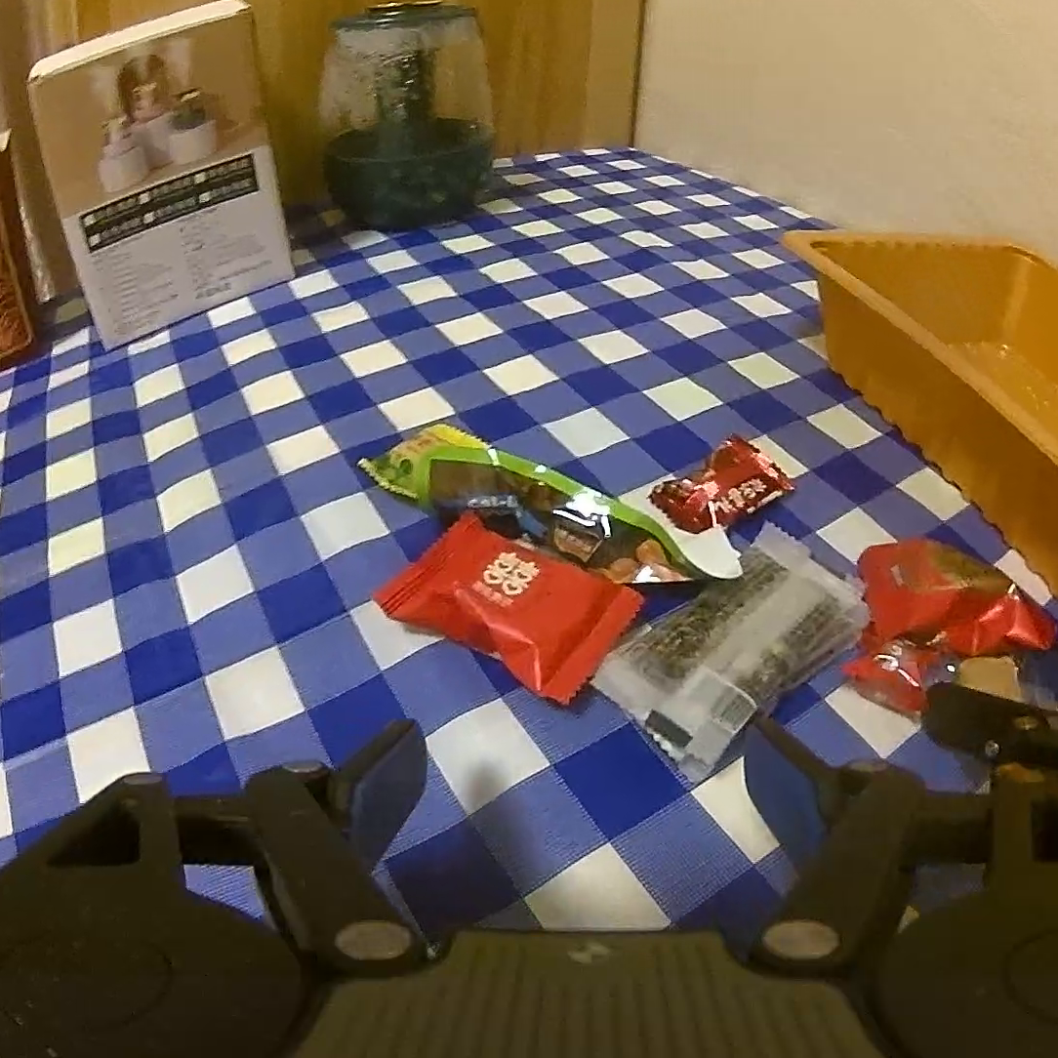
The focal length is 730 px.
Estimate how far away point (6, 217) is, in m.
0.296
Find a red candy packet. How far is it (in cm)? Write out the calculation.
Position in the image: (507, 600)
Opposite edges: (421, 556), (606, 652)
Apparent size = √((606 − 421)² + (652 − 556)²) = 208 px
Actual size ≈ 6.6 cm
Distance = focal length × actual size ÷ apparent size = 730 × 6.6 ÷ 208 = 23.2 cm
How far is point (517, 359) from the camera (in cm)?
35.2
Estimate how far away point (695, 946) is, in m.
0.060
